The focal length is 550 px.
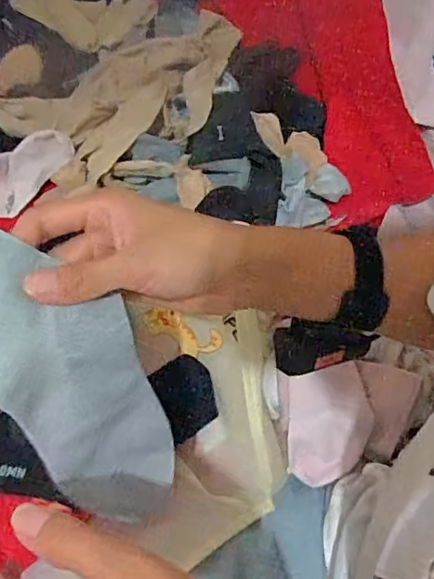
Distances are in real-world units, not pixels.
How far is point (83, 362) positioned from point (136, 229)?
8.5cm

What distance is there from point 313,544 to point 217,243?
29.8cm

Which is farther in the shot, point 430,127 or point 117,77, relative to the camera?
point 117,77

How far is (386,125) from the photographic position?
0.595 metres

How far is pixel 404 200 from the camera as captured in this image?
2.073 feet

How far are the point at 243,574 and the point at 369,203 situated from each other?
1.342 ft

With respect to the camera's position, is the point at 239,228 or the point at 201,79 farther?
the point at 201,79

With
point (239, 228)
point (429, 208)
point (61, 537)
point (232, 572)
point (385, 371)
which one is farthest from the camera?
point (429, 208)

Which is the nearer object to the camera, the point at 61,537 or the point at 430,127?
the point at 61,537

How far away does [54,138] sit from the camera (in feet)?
2.158

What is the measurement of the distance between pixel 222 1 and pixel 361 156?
0.953 ft

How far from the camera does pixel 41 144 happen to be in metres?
0.659

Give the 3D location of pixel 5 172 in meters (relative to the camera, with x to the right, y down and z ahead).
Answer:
(-0.264, -0.146, 0.667)

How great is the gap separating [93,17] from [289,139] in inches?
14.07

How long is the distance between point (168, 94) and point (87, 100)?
0.105 metres

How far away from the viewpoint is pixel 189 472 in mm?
530

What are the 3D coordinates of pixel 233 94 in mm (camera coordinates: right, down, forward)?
(20, -238, 654)

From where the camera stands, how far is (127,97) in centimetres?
65.1

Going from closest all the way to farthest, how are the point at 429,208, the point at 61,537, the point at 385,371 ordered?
1. the point at 61,537
2. the point at 385,371
3. the point at 429,208

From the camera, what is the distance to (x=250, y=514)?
49.9cm

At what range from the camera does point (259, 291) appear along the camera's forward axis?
35.3cm

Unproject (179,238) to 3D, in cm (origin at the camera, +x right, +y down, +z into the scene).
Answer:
(-2.3, -3.1, 33.0)

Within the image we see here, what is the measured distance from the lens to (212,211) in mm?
587
